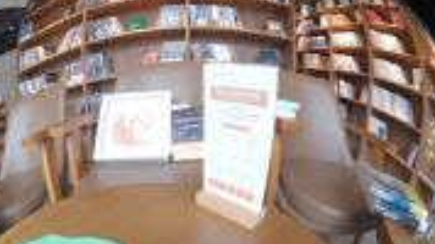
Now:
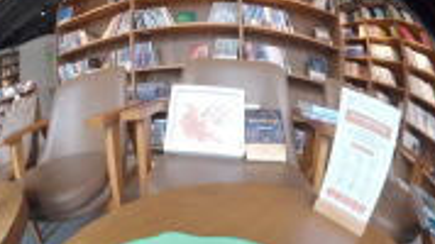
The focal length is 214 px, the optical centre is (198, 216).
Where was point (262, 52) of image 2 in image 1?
[209, 51]
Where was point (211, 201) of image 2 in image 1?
[94, 205]
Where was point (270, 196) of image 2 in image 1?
[153, 194]
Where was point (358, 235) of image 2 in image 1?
[248, 228]
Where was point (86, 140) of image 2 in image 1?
[34, 156]
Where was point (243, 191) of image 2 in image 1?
[128, 192]
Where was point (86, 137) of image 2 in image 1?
[34, 153]
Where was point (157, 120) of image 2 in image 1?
hidden
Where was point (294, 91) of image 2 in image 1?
hidden
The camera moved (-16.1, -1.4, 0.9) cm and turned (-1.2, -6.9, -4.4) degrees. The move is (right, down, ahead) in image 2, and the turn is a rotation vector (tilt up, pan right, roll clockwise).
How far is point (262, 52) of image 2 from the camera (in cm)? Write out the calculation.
In image 1: (209, 51)
Lens distortion: too large to triangulate
Estimated depth ≈ 124.6 cm
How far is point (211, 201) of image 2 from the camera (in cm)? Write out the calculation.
In image 1: (94, 205)
Lens distortion: too large to triangulate
Estimated depth ≈ 35.9 cm
